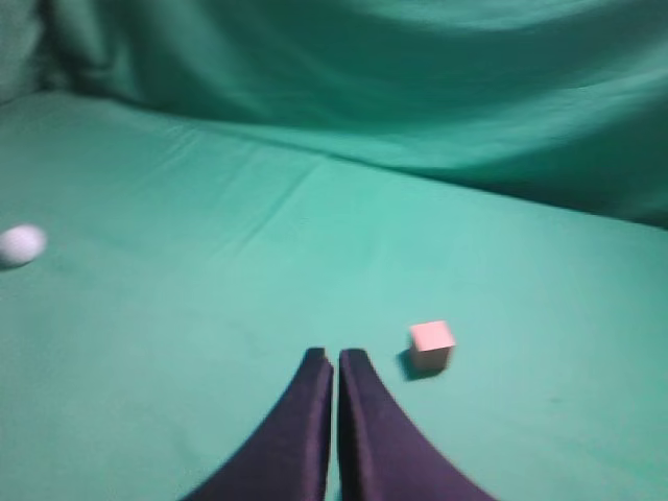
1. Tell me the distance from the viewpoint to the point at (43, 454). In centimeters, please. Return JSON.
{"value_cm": 40.6}
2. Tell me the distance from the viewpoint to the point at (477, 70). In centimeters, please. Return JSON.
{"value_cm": 68.7}
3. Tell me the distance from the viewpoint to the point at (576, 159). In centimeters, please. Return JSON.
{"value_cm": 68.0}
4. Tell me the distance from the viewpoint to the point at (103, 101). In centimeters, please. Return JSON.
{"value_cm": 100.7}
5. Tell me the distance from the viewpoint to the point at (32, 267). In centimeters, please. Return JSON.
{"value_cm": 59.4}
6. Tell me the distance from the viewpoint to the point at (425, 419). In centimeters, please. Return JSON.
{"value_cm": 43.5}
